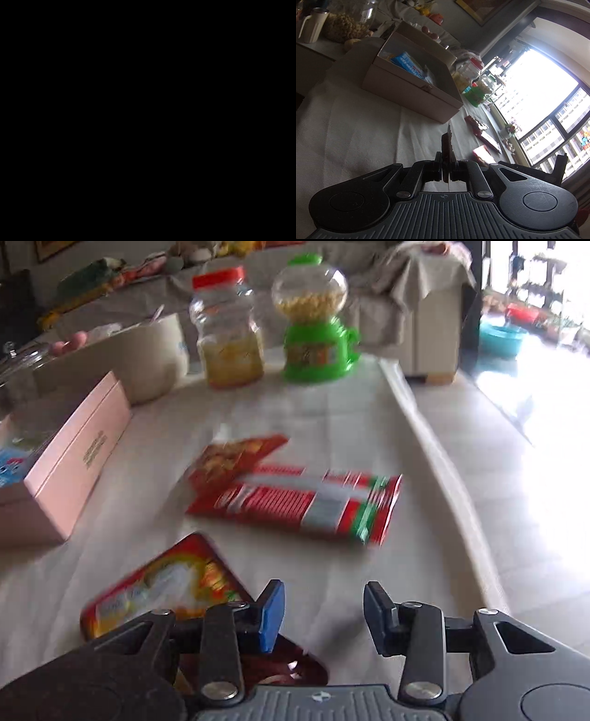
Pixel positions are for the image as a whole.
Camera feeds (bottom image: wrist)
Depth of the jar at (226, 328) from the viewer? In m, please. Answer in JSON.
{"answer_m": 0.37}
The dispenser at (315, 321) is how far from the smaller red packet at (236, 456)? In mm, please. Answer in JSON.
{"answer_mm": 197}
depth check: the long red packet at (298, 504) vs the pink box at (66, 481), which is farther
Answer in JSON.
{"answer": "pink box"}
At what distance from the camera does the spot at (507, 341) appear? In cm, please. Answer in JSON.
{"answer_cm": 179}
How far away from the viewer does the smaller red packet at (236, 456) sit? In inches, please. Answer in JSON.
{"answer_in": 10}
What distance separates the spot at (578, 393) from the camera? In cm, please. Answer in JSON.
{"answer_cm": 142}
